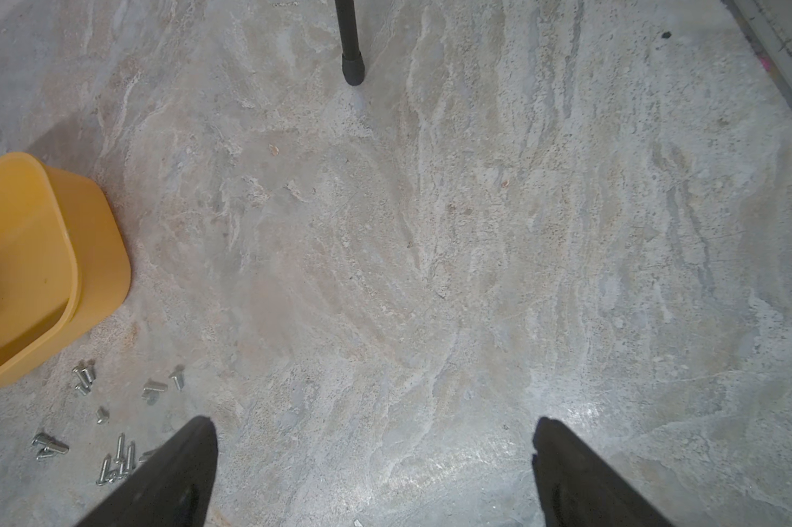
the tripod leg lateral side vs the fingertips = Left.
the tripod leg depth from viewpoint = 11.6 in.
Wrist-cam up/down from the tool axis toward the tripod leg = Up.
